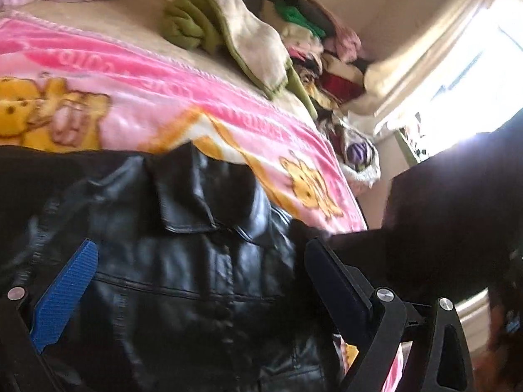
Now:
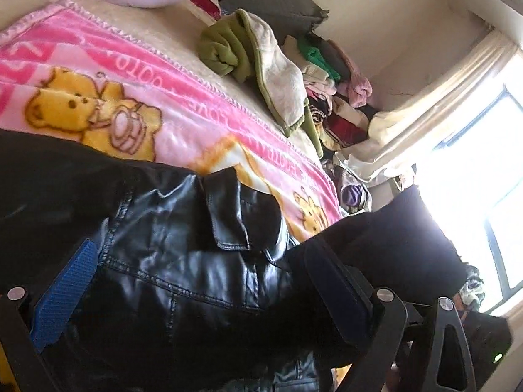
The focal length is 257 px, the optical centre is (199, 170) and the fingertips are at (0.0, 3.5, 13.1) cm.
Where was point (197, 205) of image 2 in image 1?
[145, 188]
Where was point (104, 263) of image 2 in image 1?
[38, 261]
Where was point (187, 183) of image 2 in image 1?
[134, 166]
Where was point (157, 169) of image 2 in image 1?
[95, 157]
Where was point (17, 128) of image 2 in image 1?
out of view
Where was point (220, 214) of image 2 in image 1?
[174, 194]
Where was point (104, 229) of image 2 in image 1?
[34, 227]
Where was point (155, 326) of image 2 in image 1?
[99, 325]
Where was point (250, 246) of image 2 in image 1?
[216, 225]
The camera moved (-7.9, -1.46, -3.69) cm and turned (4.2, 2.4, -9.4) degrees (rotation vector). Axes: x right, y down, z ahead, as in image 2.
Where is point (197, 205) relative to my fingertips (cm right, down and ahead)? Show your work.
Match in image 1: (145, 188)
Lens distortion: small
Without the rotation = (145, 188) rotated by (-4.2, -2.4, 9.4) degrees = (129, 197)
Disparity in x = 129 - 197 = -68 px
Pixels from centre = 129 - 199 = -70 px
Depth = (focal length · move right - pixels from centre · move ahead) / disparity = (257 · (-7.9) - (-70) · (-3.69)) / (-68) = (-2030.3 - 258.3) / (-68) = -2288.6 / (-68) = 33.7 cm
Right of the camera = (x - centre x) · depth / focal length = (197 - 199) · 33.7 / 257 = -0.3 cm
Down from the camera = (y - centre y) · depth / focal length = (205 - 170) · 33.7 / 257 = 4.6 cm
From the fingertips = (right, down, depth) - fingertips = (-0.3, 4.6, 33.7) - (0.0, 3.5, 13.1) = (-0.3, 1.1, 20.6) cm
Would the fingertips close on that exact spot? no
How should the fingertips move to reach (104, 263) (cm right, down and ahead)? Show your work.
Match in image 1: (38, 261)
Lens distortion: too large to triangulate
Depth ≈ 21.3 cm
Right of the camera ≈ -8.7 cm
Down from the camera ≈ 8.5 cm
From the fingertips = (right, down, depth) - fingertips = (-8.7, 8.5, 21.3) - (0.0, 3.5, 13.1) = (-8.7, 5.0, 8.2) cm
Would the fingertips close on that exact spot? no
